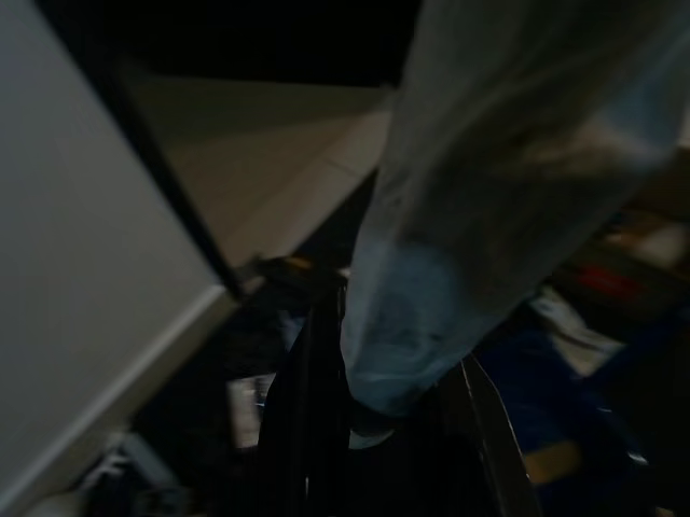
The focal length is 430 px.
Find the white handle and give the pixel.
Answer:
(431, 312)

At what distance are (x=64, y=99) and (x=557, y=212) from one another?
50.5cm

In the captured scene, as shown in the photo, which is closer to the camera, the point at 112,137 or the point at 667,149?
the point at 667,149

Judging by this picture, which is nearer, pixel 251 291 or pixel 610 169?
pixel 610 169

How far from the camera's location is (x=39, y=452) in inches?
23.62

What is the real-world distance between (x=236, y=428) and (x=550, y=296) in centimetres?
53.3

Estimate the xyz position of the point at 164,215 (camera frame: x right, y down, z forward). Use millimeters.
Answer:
(-242, -60, 579)

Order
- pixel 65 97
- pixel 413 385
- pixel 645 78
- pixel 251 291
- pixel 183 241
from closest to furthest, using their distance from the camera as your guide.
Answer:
pixel 645 78
pixel 413 385
pixel 65 97
pixel 183 241
pixel 251 291

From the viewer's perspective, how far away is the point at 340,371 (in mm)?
71

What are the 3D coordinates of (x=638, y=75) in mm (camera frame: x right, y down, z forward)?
(29, -18, 42)

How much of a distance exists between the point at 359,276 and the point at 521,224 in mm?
22

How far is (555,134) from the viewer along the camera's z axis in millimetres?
45

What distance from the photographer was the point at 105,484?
2.102 ft

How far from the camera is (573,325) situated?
668 mm

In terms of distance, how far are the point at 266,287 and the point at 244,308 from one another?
107 millimetres

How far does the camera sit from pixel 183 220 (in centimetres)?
59.9

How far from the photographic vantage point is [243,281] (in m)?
0.780

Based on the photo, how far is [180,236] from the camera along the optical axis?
617 mm
